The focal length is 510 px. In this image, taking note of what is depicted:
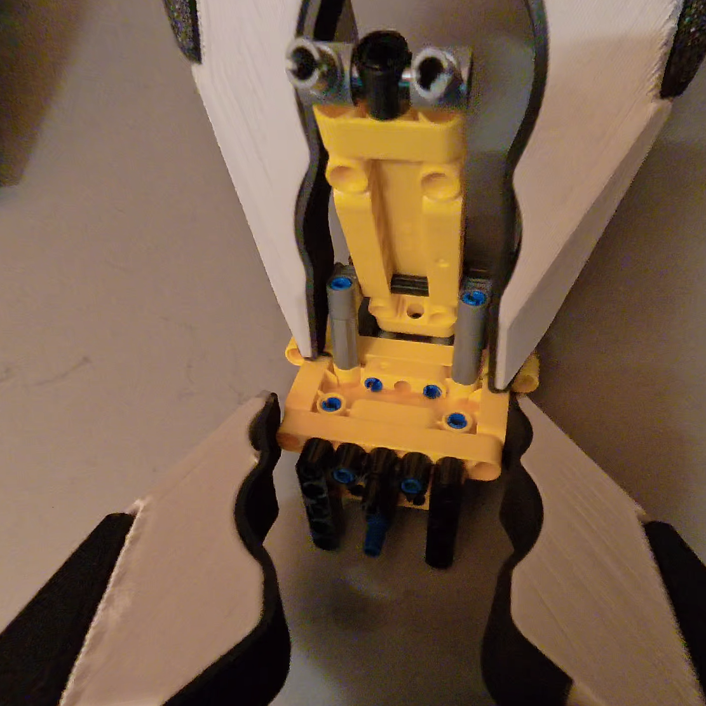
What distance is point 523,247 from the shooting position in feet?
0.34

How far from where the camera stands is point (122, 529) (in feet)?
0.29

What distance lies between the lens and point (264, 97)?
10.7 cm

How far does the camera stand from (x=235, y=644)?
6.3 cm

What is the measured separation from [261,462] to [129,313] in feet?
0.35

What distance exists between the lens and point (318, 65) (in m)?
0.08

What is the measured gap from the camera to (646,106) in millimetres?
91

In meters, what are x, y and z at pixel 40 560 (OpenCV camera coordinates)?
(-0.094, 0.065, 0.152)

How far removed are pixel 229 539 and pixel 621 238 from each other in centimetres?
16.3

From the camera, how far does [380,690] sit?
12.2cm

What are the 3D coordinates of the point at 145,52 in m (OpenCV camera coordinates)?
(-0.083, -0.116, 0.247)

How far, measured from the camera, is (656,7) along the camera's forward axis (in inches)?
3.37

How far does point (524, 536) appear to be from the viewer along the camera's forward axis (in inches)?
3.57

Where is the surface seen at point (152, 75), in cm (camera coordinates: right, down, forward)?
(-7.9, -10.5, 24.0)

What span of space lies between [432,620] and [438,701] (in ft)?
0.07
